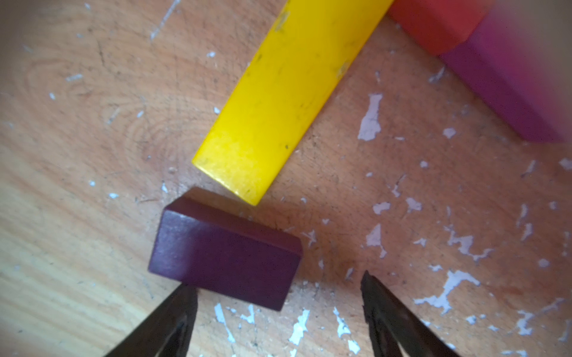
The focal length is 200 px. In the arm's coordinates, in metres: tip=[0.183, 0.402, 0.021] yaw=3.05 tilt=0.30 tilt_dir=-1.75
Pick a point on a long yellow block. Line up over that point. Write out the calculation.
Long yellow block: at (320, 31)
Spot straight below the gripper: (281, 289)
Gap right in the image ≈ 0.013 m
Gap up in the image ≈ 0.101 m
Image right, in the arm's axes = (cos(yaw), sin(yaw)) = (cos(3.05), sin(3.05)) = (-0.996, 0.091)
Image up, in the arm's axes = (-sin(yaw), cos(yaw)) = (-0.091, -0.996)
Move = gap right × image right + gap up × image up = 0.013 × (-0.996, 0.091) + 0.101 × (-0.091, -0.996) = (-0.022, -0.099) m
Target = tip + move = (0.183, 0.402) + (-0.022, -0.099) = (0.161, 0.303) m
Length of the move = √((-0.022)² + (-0.099)²) = 0.101 m
Already lined up (within 0.02 m)? 0.101 ≥ 0.02, so no
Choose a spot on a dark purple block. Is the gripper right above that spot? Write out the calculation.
Dark purple block: at (215, 250)
Spot straight below the gripper: (281, 289)
Gap right in the image ≈ -0.028 m
Gap up in the image ≈ 0.023 m
Image right, in the arm's axes = (cos(yaw), sin(yaw)) = (cos(3.05), sin(3.05)) = (-0.996, 0.091)
Image up, in the arm's axes = (-sin(yaw), cos(yaw)) = (-0.091, -0.996)
Move = gap right × image right + gap up × image up = -0.028 × (-0.996, 0.091) + 0.023 × (-0.091, -0.996) = (0.026, -0.025) m
Target = tip + move = (0.183, 0.402) + (0.026, -0.025) = (0.209, 0.377) m
Length of the move = √(0.026² + (-0.025)²) = 0.036 m
Lined up (within 0.02 m)? 0.036 ≥ 0.02, so no
